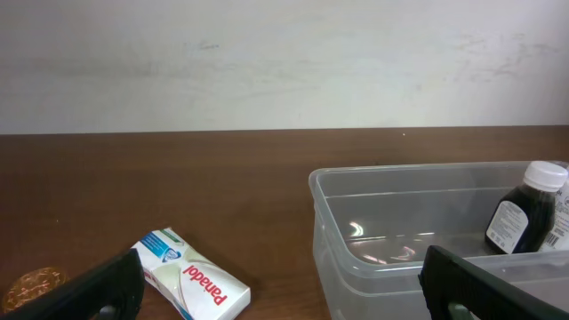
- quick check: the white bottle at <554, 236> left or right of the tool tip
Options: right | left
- right
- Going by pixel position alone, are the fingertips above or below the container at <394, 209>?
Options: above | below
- below
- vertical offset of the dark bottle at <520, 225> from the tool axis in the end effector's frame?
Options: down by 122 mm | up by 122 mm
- down by 122 mm
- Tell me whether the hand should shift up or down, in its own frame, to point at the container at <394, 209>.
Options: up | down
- down
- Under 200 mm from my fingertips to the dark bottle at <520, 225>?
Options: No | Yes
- No
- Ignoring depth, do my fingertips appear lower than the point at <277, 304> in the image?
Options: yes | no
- no
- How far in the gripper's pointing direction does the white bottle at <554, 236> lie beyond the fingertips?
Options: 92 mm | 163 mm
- 163 mm
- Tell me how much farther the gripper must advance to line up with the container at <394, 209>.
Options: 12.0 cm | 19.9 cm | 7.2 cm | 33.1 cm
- 19.9 cm
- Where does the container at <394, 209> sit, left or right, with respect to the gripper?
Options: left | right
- right
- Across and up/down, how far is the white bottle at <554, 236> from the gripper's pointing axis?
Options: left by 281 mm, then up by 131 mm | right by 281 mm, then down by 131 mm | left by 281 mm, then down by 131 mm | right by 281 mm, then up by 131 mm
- right by 281 mm, then down by 131 mm
